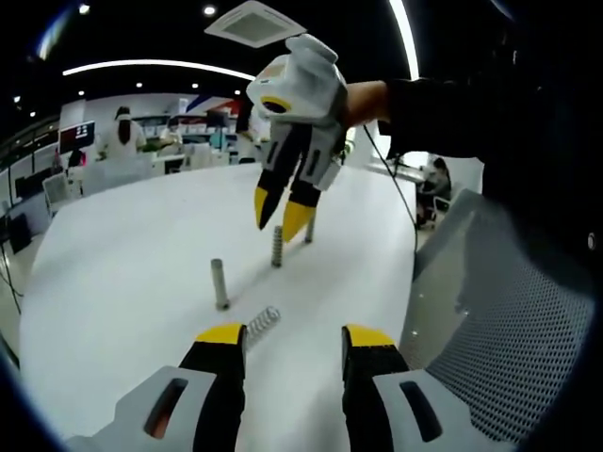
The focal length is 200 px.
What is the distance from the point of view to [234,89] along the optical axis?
13.902 feet

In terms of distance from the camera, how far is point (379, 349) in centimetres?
7.5

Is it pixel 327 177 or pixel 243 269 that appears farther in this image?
pixel 243 269

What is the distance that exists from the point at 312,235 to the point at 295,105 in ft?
0.784

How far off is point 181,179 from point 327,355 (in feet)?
3.207

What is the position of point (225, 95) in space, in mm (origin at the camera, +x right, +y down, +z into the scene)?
(-1981, -3715, 4182)

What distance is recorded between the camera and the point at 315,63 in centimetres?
11.5

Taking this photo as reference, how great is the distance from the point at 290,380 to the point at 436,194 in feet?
11.533

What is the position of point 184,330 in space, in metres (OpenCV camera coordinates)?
(-0.112, 0.095, 0.155)

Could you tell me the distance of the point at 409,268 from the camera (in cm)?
29.6

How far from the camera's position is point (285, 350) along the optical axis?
0.156 m

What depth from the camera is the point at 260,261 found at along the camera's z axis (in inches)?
11.18

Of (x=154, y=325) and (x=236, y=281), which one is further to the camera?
(x=236, y=281)

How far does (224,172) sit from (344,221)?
0.812m

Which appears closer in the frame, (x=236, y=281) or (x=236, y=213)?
(x=236, y=281)

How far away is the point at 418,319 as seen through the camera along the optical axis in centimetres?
20.7

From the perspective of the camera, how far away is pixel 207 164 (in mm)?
2709
